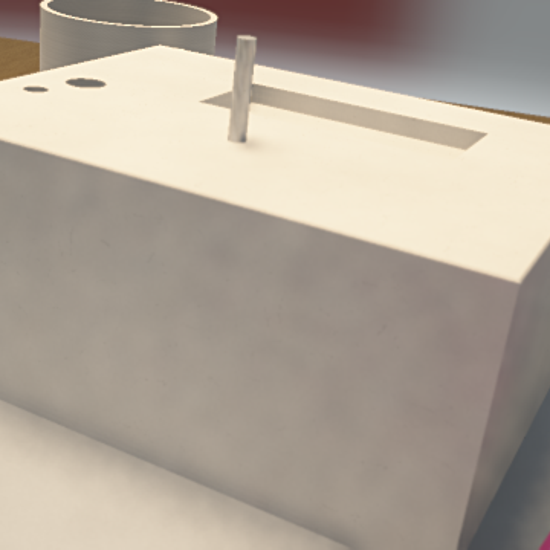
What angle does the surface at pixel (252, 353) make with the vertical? 0 degrees
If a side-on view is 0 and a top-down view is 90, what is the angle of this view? 24 degrees
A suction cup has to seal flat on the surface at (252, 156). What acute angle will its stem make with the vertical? 0 degrees
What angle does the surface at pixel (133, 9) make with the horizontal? 90 degrees
